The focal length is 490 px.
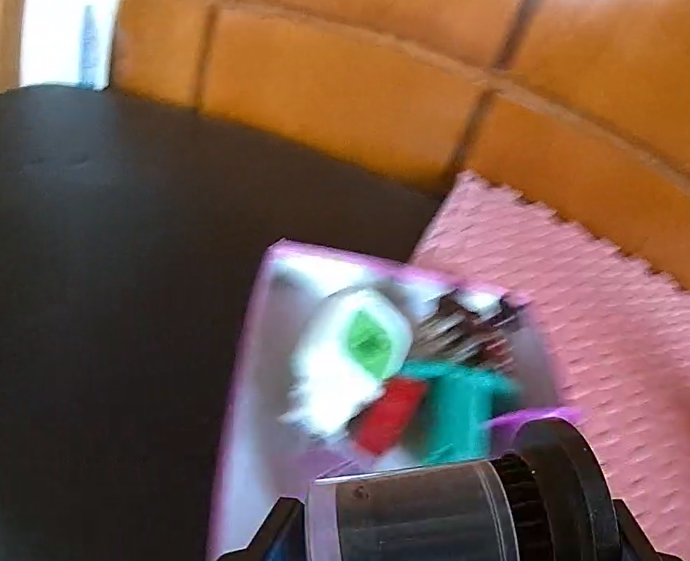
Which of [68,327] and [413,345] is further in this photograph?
[68,327]

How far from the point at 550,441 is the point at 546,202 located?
512 mm

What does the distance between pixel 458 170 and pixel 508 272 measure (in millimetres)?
205

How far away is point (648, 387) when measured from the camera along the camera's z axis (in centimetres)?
35.2

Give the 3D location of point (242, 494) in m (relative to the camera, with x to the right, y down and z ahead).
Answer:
(-0.052, 0.097, 0.212)

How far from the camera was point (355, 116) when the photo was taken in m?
0.599

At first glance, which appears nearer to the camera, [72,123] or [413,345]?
[413,345]

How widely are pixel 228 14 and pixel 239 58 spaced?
68mm

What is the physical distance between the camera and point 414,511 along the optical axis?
95mm

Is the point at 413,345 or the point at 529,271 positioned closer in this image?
the point at 413,345

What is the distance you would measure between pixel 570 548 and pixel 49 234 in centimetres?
46.3

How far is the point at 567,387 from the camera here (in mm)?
327

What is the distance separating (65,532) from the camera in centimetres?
20.8

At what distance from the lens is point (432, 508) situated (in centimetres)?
9.4

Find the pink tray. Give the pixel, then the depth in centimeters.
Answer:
[246, 391], 24.2 centimeters

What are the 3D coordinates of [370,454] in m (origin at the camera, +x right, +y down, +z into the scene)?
(0.011, 0.085, 0.231)

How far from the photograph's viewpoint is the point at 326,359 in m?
0.235

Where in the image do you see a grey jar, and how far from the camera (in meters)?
(422, 555), 0.088 meters

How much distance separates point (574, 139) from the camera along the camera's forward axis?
503 mm
